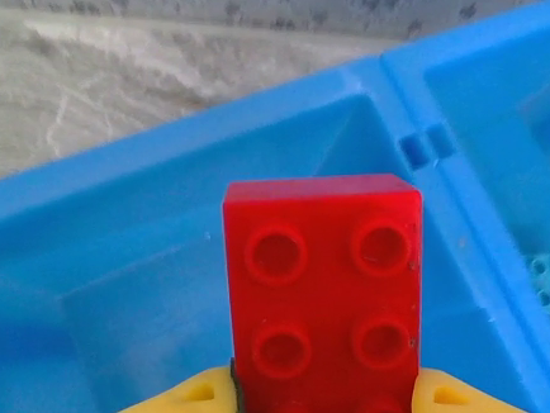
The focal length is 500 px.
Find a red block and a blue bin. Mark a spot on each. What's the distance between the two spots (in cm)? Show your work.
Red block: pixel (323, 250), depth ~ 7.8 cm
Blue bin: pixel (66, 279), depth ~ 20.0 cm
Gap across the image ~ 10.4 cm
Depth gap = 20.0 - 7.8 = 12.2 cm
Total distance = sqrt(gap across the image**2 + depth gap**2) = sqrt(10.4**2 + 12.2**2) = 16.0 cm
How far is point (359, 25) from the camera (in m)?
0.313
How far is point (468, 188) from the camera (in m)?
0.161
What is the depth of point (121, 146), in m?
0.140
